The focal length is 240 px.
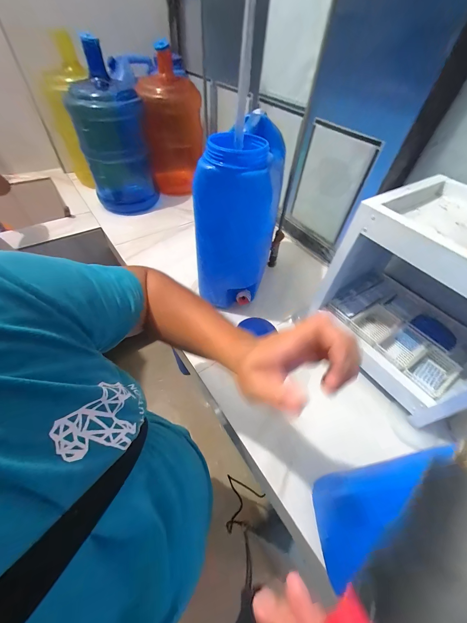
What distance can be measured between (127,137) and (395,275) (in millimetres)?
1056

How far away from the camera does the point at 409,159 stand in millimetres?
589

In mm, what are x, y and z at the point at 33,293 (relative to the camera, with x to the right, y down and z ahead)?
(-161, -15, 195)

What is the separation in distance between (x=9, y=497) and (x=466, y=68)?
87.8 cm

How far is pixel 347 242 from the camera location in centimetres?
49.5

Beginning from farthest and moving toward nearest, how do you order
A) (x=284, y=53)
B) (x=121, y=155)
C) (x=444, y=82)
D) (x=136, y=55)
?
(x=136, y=55) → (x=121, y=155) → (x=284, y=53) → (x=444, y=82)

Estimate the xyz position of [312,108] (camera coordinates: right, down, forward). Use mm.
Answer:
(380, -972, 1162)

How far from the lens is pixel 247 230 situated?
1.882 feet

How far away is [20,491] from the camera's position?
6.14 inches

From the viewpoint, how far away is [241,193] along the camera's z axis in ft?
1.624

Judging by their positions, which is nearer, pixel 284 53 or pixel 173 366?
pixel 284 53

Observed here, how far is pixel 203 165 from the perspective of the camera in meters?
0.440

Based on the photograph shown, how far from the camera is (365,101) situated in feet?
3.995

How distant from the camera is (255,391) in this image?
0.725 ft

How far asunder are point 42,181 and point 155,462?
1.442 meters

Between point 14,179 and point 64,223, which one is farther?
point 14,179

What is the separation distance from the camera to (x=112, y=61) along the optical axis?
0.972 meters

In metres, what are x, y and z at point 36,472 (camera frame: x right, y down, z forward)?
(-0.135, 0.110, 0.166)

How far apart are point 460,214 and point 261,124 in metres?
0.468

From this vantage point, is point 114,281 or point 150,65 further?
point 150,65

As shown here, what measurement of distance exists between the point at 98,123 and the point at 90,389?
1023mm

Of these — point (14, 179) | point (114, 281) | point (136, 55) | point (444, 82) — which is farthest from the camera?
point (14, 179)

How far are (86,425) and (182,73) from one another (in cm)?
150.7
